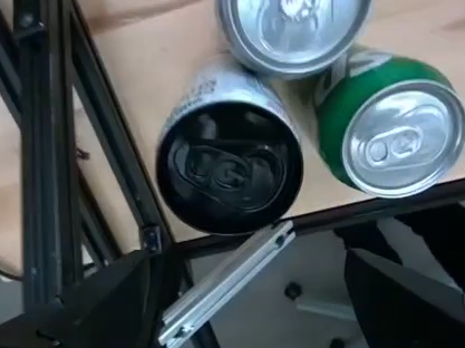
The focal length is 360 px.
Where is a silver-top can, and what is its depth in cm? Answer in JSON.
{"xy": [296, 28], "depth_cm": 14.4}
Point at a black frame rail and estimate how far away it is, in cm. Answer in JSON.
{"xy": [42, 145], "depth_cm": 18.7}
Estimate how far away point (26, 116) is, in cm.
19.2
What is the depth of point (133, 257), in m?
0.099
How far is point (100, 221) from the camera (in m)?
0.335
